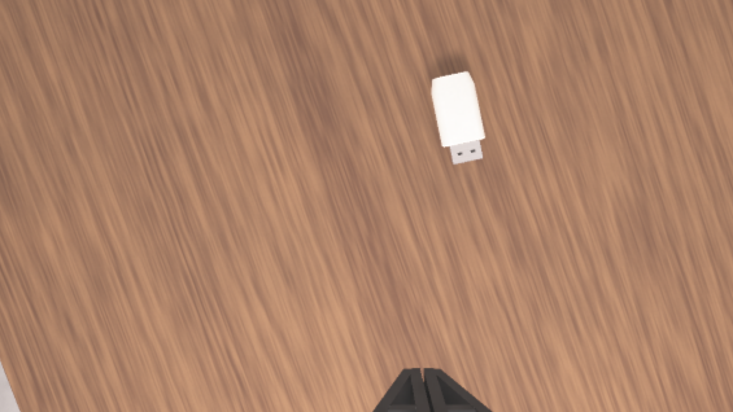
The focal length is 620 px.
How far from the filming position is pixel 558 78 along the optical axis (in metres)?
0.291

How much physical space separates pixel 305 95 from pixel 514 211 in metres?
0.115

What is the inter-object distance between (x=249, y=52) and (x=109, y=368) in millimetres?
169

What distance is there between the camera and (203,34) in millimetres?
294

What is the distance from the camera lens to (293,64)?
0.294m

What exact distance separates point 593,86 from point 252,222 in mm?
176

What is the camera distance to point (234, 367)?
304mm

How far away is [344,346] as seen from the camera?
30.2 cm

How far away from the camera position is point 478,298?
299 millimetres

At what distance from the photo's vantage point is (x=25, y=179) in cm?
30.0

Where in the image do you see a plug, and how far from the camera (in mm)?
[458, 115], 285 mm

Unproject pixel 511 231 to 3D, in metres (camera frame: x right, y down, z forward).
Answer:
(0.070, 0.012, 0.297)

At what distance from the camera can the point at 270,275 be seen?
0.301 metres

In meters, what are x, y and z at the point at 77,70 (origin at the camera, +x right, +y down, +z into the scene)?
(-0.139, -0.065, 0.296)

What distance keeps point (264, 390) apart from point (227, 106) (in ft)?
0.458
